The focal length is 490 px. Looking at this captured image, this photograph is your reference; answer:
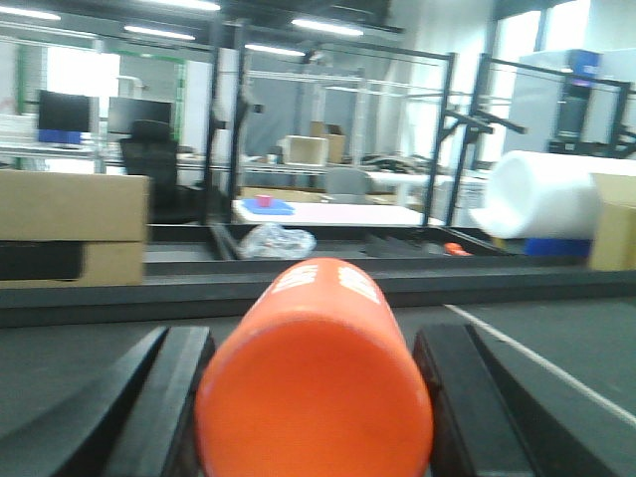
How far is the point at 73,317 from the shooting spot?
875 mm

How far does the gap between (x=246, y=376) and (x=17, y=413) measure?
68.8cm

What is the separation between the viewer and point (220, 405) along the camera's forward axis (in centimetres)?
10.2

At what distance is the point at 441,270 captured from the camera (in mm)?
1439

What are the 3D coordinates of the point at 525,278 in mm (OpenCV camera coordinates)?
(530, 101, 1294)

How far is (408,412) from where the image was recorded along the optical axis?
0.325ft

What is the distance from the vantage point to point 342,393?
10.5 cm

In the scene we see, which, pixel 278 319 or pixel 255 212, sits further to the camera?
pixel 255 212

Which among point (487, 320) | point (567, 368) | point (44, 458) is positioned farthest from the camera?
point (487, 320)

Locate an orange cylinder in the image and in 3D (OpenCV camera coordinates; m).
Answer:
(316, 388), at (0.000, 0.032, 0.107)

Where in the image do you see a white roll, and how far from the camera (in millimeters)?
[541, 194], 1644 millimeters

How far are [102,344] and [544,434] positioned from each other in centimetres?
88.9

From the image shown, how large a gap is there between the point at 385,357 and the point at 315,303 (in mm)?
20

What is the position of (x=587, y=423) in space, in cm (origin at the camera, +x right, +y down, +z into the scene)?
(41.6, 28.5, 79.2)

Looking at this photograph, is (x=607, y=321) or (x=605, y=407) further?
(x=607, y=321)

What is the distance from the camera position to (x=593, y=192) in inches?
65.43

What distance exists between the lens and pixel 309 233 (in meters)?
2.014

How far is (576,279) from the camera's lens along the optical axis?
4.530ft

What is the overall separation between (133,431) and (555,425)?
7.2 cm
